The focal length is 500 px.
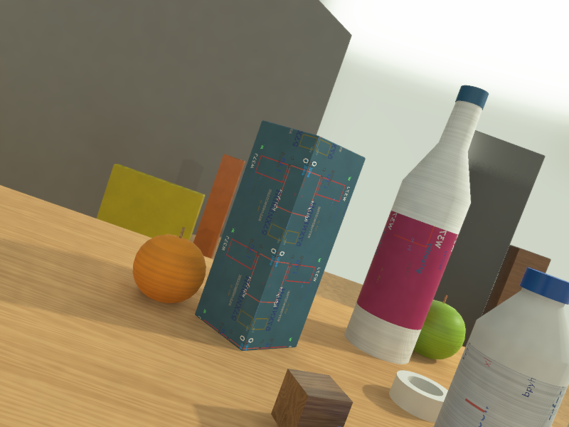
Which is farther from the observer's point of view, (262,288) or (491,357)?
(262,288)

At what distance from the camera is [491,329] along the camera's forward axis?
0.312 meters

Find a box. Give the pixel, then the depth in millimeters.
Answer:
(278,238), 408 millimeters

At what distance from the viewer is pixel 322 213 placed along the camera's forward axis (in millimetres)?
432

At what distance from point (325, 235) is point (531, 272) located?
0.582 ft

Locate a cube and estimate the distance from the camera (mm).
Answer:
(310, 401), 297 mm

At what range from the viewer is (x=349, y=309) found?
2.282 feet

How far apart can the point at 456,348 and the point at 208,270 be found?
0.310 meters

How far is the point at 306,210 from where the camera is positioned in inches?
16.34

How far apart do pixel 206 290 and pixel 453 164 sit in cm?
28.2

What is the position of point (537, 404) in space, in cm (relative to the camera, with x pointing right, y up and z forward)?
(14.9, -11.3, 29.5)

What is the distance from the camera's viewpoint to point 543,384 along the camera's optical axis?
293 millimetres

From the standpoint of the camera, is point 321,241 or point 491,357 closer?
point 491,357

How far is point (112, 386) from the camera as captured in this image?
294mm

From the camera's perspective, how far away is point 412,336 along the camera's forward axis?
0.530 m

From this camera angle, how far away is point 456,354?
656 mm

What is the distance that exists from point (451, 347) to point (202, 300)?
0.973 ft

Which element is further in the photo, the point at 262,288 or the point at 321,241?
the point at 321,241

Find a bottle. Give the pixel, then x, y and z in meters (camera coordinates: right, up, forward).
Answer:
[417, 240], at (0.137, -0.028, 0.513)

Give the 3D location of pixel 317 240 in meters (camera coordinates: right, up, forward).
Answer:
(0.029, -0.024, 0.439)
